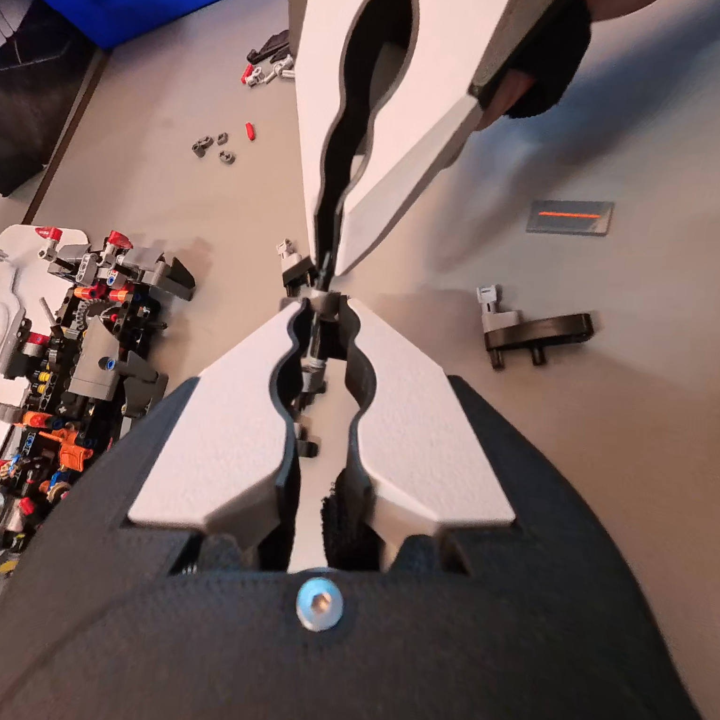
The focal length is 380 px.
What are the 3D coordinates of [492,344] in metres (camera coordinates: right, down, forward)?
(0.057, -0.008, 0.174)

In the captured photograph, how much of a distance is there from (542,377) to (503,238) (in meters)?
0.071

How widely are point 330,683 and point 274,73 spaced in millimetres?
354

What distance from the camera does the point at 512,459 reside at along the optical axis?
77 mm

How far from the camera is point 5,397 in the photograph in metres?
0.289

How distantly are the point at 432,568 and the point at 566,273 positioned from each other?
0.532 ft

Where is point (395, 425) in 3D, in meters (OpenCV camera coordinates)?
(0.007, 0.014, 0.082)

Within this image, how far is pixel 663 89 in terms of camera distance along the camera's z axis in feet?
0.608

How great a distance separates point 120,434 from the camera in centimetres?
21.9

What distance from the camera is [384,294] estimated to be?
0.206 m

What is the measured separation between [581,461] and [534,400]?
28 millimetres

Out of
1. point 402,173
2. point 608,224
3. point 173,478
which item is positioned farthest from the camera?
point 608,224

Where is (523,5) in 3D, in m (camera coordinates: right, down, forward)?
(0.037, -0.082, 0.087)

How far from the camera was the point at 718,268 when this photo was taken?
16.2cm

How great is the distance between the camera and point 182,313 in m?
0.252

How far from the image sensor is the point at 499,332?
17.3cm

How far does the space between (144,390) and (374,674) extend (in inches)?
8.97

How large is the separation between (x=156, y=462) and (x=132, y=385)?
0.178 meters

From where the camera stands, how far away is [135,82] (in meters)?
0.353

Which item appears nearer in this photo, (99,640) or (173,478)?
(99,640)

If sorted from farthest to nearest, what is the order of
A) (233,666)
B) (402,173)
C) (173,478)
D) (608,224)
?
(608,224), (402,173), (173,478), (233,666)

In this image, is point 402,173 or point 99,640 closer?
point 99,640

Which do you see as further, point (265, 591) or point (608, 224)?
point (608, 224)
